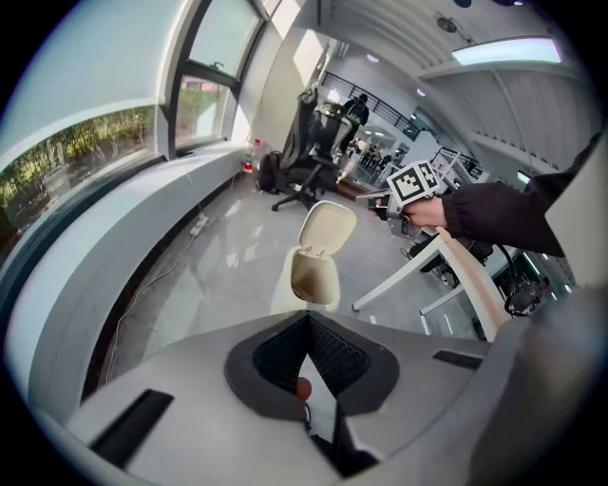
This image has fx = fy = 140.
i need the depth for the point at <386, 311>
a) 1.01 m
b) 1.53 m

a)

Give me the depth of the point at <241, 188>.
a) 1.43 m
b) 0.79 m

a)

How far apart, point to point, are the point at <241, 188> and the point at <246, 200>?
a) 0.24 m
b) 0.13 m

a)

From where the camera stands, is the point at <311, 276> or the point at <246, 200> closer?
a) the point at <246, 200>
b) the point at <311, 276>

b)

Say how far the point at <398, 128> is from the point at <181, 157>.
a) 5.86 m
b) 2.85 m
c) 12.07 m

a)

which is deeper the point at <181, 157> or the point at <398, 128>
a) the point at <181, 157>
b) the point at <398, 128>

b)

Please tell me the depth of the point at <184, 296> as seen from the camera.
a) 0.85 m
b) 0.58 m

b)

